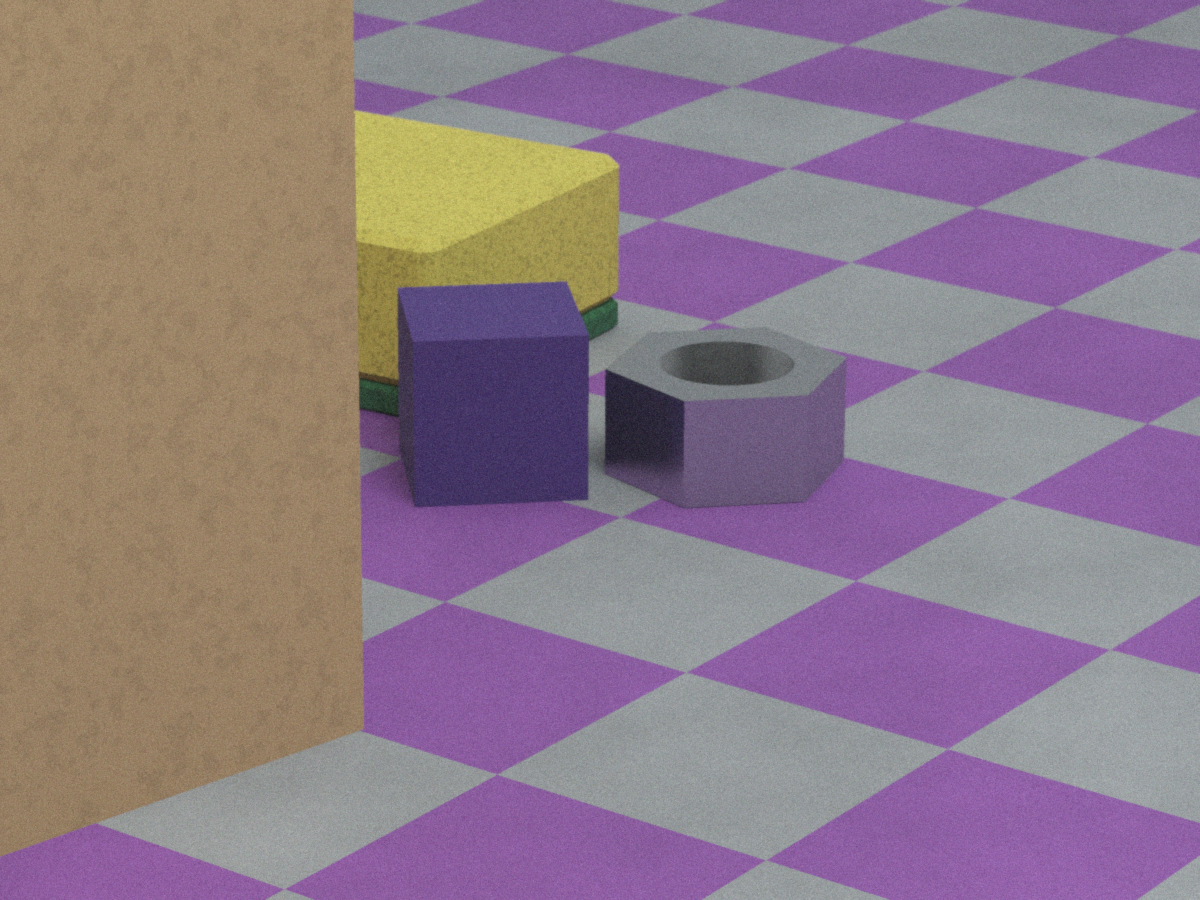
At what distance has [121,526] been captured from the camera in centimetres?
62.1

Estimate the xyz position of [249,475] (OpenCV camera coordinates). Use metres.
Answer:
(-0.052, 0.004, 0.636)

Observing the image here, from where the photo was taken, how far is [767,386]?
2.484 ft

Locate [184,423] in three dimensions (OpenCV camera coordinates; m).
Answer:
(-0.061, -0.004, 0.624)

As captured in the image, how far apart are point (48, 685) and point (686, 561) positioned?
14.9 centimetres

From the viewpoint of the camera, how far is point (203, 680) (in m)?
0.640

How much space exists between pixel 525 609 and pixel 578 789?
7.2 cm

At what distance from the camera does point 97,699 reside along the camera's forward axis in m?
0.627

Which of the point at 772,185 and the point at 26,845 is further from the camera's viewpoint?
the point at 772,185

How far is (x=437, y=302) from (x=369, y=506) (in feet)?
0.130

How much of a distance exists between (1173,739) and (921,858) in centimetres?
6.1

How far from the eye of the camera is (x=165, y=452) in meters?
0.623

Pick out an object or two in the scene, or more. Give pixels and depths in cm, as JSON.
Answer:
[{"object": "nut", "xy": [725, 417], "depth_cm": 75.2}]

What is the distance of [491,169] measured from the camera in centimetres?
83.0

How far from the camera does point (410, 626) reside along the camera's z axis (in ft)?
2.313

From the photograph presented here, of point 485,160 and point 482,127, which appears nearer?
point 485,160

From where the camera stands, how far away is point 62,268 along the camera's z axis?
1.974 feet
